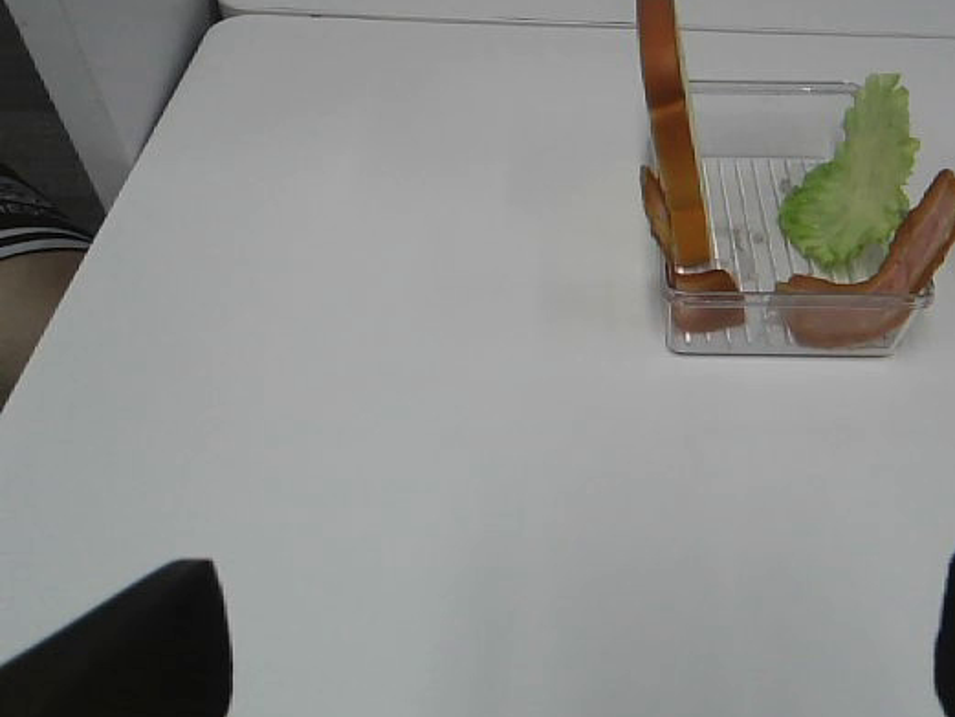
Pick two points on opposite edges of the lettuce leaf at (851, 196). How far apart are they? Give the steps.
Physical size ~ 9.3 cm
Endpoints: (810, 259), (908, 113)
Apparent size = sqrt((908 - 810)**2 + (259 - 113)**2) = 176 px
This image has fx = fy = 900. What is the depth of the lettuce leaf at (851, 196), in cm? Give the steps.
Depth = focal length * physical size / apparent size = 900 * 9.3 / 176 = 47.6 cm
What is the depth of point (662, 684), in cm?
36.5
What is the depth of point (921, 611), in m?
0.391
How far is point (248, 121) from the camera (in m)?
0.600
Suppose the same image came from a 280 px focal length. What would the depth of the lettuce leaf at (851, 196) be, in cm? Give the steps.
Depth = focal length * physical size / apparent size = 280 * 9.3 / 176 = 14.8 cm
